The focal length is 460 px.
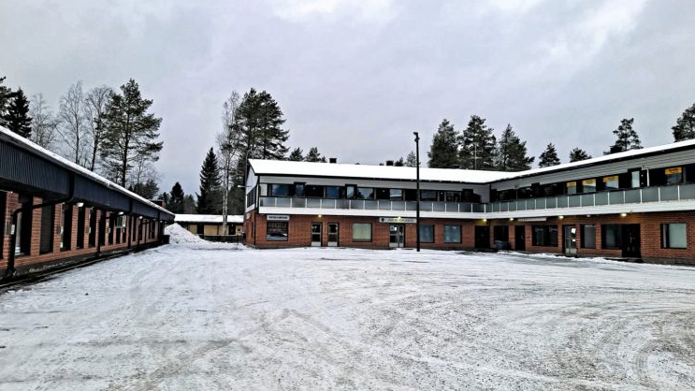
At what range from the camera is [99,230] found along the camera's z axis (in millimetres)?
23634

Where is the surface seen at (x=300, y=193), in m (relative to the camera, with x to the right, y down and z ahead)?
(-4.09, -0.20, 40.61)

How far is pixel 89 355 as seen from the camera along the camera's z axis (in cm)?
600

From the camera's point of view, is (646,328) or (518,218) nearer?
(646,328)

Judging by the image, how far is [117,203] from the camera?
2229 cm

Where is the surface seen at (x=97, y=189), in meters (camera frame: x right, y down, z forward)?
(-9.90, -0.24, 18.38)

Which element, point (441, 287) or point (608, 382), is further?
point (441, 287)

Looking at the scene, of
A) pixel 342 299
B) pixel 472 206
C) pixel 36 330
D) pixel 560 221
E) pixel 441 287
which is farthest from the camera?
pixel 472 206

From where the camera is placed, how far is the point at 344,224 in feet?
134

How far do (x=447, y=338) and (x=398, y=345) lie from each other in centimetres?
102

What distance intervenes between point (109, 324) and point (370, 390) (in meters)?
5.20

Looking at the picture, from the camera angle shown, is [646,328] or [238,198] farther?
[238,198]

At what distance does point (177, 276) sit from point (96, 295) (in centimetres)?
449

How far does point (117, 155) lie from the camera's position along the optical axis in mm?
49217

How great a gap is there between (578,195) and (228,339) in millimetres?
31102

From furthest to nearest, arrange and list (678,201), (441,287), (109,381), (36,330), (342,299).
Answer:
(678,201), (441,287), (342,299), (36,330), (109,381)

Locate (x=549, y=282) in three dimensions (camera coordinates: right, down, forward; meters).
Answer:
(6.66, 2.89, 15.38)

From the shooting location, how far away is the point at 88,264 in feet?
63.1

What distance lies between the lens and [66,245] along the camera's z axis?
1872 cm

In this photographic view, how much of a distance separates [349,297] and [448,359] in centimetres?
511

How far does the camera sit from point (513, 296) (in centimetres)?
1208

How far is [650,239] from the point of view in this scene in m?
27.9

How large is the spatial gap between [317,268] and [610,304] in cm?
1050
